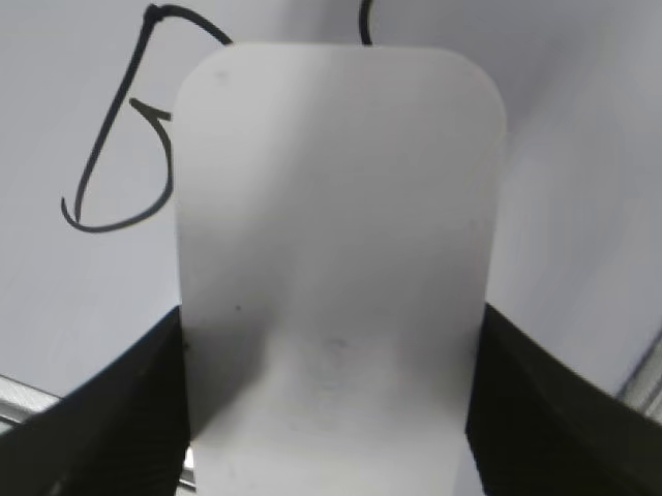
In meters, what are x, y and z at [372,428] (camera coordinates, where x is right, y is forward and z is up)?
(0.008, 0.105, -0.041)

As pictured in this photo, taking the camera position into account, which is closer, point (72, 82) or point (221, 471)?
point (221, 471)

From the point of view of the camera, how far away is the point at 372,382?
0.102 meters

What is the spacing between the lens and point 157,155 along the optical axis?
0.191 metres

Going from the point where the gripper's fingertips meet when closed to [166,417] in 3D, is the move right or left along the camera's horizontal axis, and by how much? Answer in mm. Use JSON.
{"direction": "left", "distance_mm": 29}

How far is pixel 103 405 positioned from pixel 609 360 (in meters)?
0.204

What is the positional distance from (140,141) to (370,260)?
0.128 m

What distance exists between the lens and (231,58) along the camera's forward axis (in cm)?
8.9

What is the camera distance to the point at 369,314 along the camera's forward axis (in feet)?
0.326

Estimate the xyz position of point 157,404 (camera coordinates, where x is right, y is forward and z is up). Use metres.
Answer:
(-0.030, 0.086, -0.030)

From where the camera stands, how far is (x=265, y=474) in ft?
0.354

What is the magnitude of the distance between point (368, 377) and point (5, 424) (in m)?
0.207

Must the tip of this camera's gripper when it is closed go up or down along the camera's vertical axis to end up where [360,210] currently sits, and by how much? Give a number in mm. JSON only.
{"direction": "up", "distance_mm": 29}

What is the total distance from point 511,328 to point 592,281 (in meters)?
0.120

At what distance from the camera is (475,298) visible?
3.92 inches

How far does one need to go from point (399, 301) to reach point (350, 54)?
4.7 cm

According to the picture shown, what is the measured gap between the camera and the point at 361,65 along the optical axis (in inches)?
3.50

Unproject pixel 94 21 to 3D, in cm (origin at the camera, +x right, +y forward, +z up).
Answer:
(-8.3, 17.9, 7.3)

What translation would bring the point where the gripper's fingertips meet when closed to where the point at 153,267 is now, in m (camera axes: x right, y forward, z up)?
(-0.071, 0.082, 0.010)

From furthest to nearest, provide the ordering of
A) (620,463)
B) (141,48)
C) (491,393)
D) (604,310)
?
(604,310) → (141,48) → (491,393) → (620,463)

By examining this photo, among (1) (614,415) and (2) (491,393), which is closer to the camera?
(1) (614,415)

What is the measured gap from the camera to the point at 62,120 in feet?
0.617

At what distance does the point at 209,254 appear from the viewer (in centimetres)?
9.6

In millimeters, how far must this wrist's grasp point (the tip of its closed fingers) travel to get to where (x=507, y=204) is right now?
108

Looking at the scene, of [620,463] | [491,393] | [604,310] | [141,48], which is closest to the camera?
[620,463]

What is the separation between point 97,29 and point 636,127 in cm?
19.7
